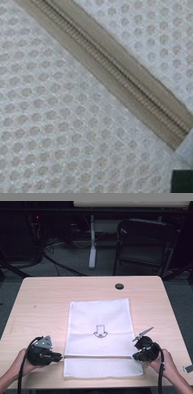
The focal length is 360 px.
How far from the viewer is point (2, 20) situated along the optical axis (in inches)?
4.83

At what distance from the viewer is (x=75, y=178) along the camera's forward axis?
0.103 m

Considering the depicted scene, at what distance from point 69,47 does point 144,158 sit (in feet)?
0.130

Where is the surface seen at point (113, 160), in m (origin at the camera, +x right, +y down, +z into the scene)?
(0.005, 0.018, 0.101)

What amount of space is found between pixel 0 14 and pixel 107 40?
0.035 meters

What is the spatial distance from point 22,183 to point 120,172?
2.9 cm

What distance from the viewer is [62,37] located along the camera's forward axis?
0.116 m

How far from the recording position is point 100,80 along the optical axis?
0.106 meters

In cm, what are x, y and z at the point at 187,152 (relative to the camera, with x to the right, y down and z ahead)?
(2.3, 1.5, 9.2)

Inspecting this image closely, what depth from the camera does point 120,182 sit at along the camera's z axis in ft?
0.322

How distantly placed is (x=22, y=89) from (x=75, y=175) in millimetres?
30

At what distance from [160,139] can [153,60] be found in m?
0.028

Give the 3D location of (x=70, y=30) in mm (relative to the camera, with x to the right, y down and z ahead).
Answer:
(-7, -21, 124)

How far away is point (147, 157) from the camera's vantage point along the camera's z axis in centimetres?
9.7

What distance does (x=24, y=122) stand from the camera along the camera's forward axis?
0.366 feet

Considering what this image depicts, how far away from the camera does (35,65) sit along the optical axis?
115 mm

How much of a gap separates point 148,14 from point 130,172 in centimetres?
5.0

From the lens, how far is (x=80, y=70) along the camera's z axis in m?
0.109
